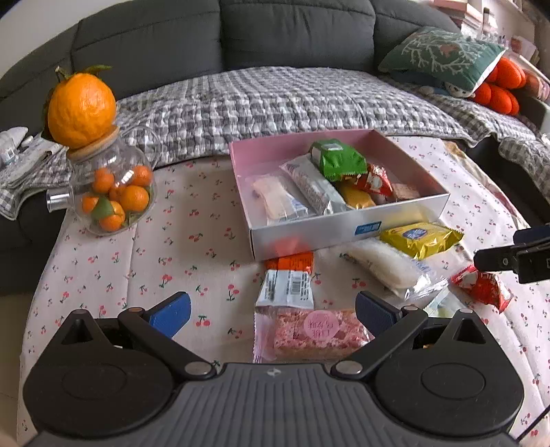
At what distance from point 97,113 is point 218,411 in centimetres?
31.2

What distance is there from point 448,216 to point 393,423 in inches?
13.43

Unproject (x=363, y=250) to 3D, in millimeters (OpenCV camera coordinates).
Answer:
(86, 16, 233)

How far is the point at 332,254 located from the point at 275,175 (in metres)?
0.150

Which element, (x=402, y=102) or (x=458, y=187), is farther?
(x=402, y=102)

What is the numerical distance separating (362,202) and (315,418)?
0.282 meters

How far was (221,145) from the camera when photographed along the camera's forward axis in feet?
1.253

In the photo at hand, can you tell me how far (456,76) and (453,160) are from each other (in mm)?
370

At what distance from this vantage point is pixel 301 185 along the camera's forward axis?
1.014 feet

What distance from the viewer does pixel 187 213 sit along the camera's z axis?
324 mm

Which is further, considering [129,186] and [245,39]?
[245,39]

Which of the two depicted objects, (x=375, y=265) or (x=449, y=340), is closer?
(x=449, y=340)

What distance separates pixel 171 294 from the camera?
0.239 meters

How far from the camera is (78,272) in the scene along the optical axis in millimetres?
258

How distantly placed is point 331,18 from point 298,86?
489 millimetres

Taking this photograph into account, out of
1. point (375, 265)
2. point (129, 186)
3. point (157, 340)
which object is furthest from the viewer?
point (129, 186)

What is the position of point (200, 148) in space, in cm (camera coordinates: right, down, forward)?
(-11.2, -13.3, 37.6)

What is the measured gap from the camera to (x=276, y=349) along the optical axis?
6.99 inches

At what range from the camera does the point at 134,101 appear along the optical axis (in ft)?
1.811

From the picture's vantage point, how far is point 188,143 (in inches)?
14.81

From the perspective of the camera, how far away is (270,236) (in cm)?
23.5

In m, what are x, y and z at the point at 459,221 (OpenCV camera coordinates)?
(0.259, -0.017, 0.285)

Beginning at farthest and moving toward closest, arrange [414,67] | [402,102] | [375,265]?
[414,67] > [402,102] > [375,265]
